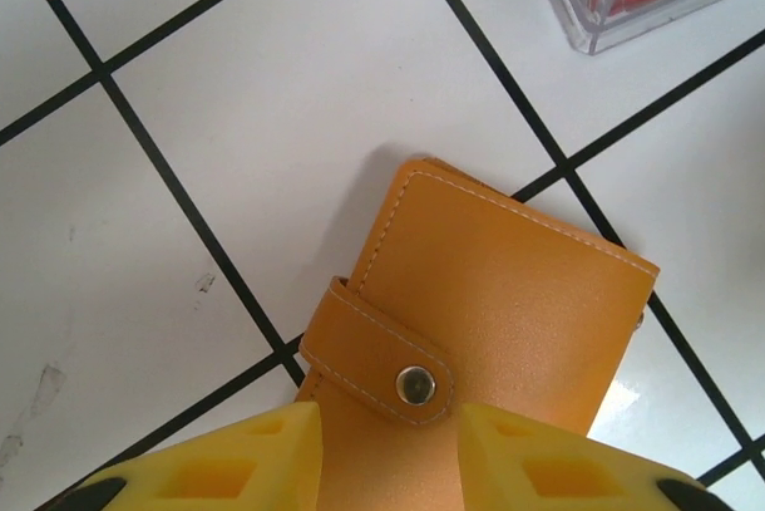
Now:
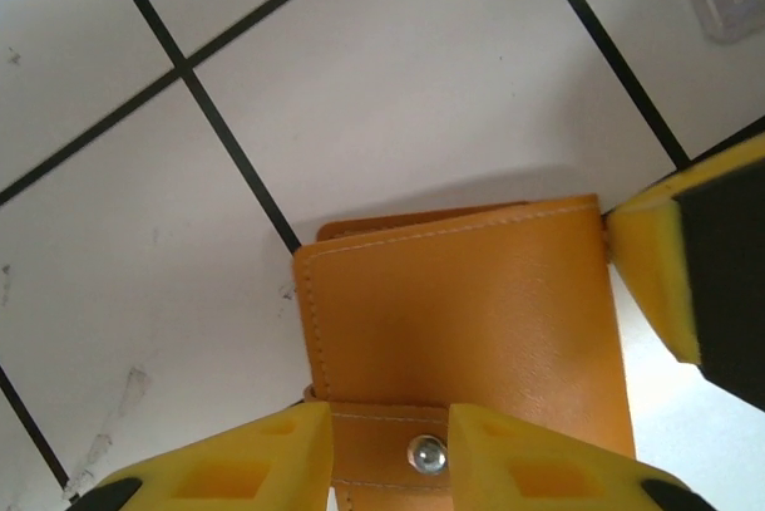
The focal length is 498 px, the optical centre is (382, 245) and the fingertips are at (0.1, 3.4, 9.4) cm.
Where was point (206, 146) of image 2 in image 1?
[124, 148]
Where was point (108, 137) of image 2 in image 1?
[23, 138]
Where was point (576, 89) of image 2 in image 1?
[468, 97]
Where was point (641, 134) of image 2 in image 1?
[524, 136]
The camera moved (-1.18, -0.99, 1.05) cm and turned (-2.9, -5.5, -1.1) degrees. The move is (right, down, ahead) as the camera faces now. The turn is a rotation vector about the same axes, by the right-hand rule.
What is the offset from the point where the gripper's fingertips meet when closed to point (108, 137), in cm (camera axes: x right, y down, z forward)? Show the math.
Same point in image 1: (23, 138)
Lens distortion: small
With the camera's turn undone = (23, 138) rotated by (2.9, 5.5, 1.1) degrees = (90, 113)
Disparity in y = 113 − 137 = -24 px
Pixels from centre = 113 − 245 = -132 px
Depth = (focal length × move down − pixels from centre × move ahead) / disparity = (498 × (-0.99) − (-132) × 1.05) / (-24) = (-493.02 − (-138.6)) / (-24) = -354.42 / (-24) = 14.8 cm
Right of the camera = (x − centre x) × depth / focal length = (108 − 382) × 14.8 / 498 = -8.1 cm
Down from the camera = (y − centre y) × depth / focal length = (137 − 245) × 14.8 / 498 = -3.2 cm
From the fingertips = (right, down, depth) − fingertips = (-8.1, -3.2, 14.8) − (0.1, 3.4, 9.4) = (-8.2, -6.6, 5.4) cm
If I closed now, would that point be between the fingertips? no
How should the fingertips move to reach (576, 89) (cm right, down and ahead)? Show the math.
Same point in image 1: (468, 97)
Lens distortion: small
With the camera's turn undone = (468, 97) rotated by (2.9, 5.5, 1.1) degrees = (523, 68)
Disparity in x = 523 − 576 = -53 px
Pixels from centre = 523 − 382 = 141 px
Depth = (focal length × move right − pixels from centre × move ahead) / disparity = (498 × (-1.18) − 141 × 1.05) / (-53) = (-587.64 − 148.05) / (-53) = -735.69 / (-53) = 13.9 cm
Right of the camera = (x − centre x) × depth / focal length = (576 − 382) × 13.9 / 498 = 5.4 cm
Down from the camera = (y − centre y) × depth / focal length = (89 − 245) × 13.9 / 498 = -4.4 cm
From the fingertips = (right, down, depth) − fingertips = (5.4, -4.4, 13.9) − (0.1, 3.4, 9.4) = (5.3, -7.8, 4.5) cm
If I closed now, would that point be between the fingertips? no
